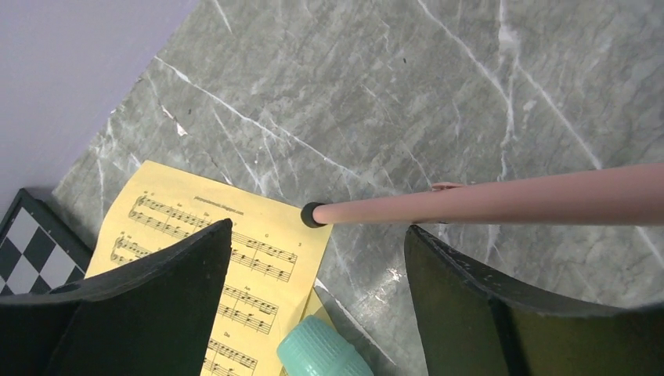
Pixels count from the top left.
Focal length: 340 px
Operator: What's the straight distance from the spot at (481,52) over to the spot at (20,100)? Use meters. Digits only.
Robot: 0.404
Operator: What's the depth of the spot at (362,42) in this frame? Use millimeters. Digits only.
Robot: 283
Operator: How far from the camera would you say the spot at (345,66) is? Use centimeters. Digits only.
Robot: 28.4
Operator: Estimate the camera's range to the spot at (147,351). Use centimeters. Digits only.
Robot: 8.2
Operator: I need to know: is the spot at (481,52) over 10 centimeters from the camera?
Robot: yes
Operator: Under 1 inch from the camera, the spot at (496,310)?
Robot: no
